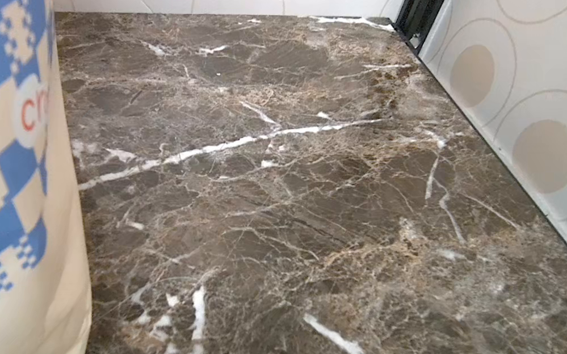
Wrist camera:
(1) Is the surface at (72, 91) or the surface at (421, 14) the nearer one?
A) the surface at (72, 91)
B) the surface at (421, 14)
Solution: A) the surface at (72, 91)
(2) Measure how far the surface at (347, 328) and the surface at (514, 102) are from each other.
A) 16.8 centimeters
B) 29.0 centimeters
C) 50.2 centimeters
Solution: B) 29.0 centimeters
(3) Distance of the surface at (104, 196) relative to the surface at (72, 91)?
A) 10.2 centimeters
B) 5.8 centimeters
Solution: A) 10.2 centimeters
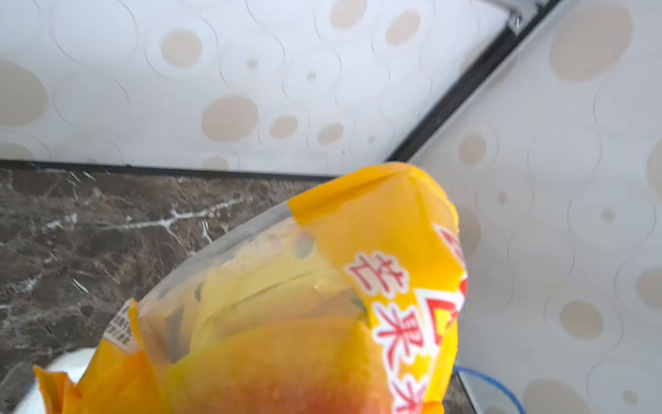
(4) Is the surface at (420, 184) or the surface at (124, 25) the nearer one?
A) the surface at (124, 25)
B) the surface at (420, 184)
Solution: B) the surface at (420, 184)
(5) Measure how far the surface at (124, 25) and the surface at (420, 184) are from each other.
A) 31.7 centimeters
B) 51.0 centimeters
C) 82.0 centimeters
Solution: B) 51.0 centimeters
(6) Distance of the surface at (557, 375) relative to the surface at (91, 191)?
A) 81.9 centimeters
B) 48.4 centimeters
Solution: A) 81.9 centimeters
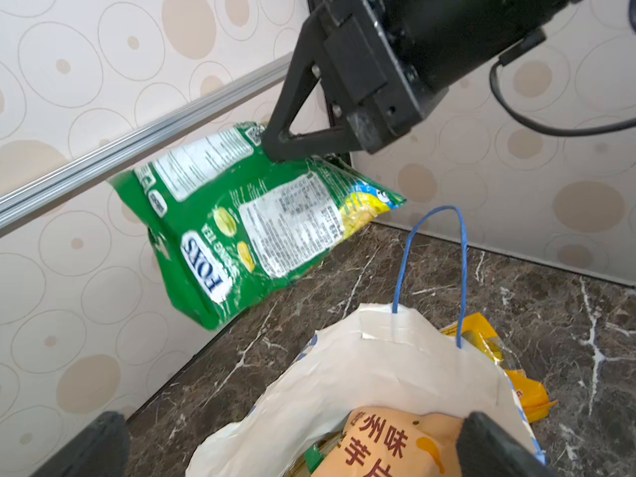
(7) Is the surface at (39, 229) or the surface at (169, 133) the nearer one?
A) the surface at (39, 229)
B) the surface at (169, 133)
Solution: A) the surface at (39, 229)
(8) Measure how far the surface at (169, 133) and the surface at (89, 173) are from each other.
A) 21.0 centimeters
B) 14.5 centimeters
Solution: B) 14.5 centimeters
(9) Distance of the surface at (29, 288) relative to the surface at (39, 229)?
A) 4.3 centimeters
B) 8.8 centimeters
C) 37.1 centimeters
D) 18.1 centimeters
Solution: B) 8.8 centimeters
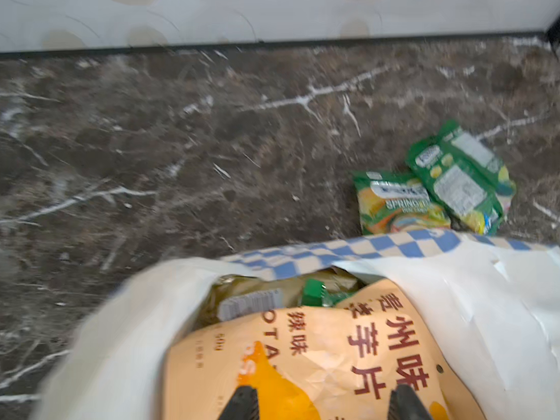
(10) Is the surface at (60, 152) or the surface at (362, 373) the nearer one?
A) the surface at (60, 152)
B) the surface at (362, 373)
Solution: B) the surface at (362, 373)
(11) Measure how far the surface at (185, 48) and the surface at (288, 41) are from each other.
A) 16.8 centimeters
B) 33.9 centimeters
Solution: A) 16.8 centimeters
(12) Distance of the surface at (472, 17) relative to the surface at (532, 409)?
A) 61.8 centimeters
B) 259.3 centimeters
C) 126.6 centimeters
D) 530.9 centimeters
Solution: A) 61.8 centimeters
